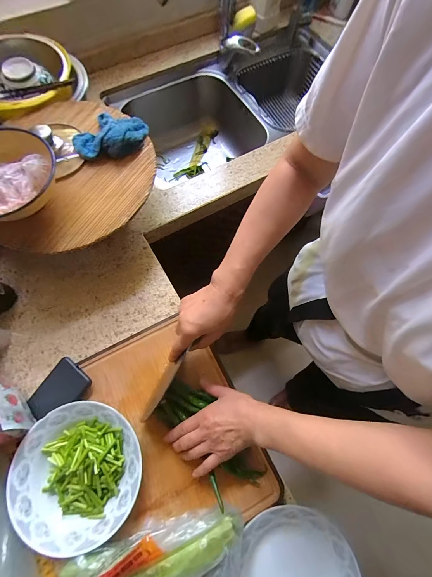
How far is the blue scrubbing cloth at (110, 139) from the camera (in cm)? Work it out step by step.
Endpoints: (73, 137), (149, 133)
True size ≈ 15.1 cm
Size in the image = sqrt((149 - 73)^2 + (137 - 133)^2) = 76 px
Focal length ≈ 250 px
Distance from the camera = focal length * true size / size in the image = 250 * 15.1 / 76 = 49.7 cm
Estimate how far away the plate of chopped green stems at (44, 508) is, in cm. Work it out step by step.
Endpoints: (74, 402), (74, 557)
True size ≈ 24.8 cm
Size in the image = 557 - 402 = 155 px
Distance from the camera = focal length * true size / size in the image = 250 * 24.8 / 155 = 40.0 cm
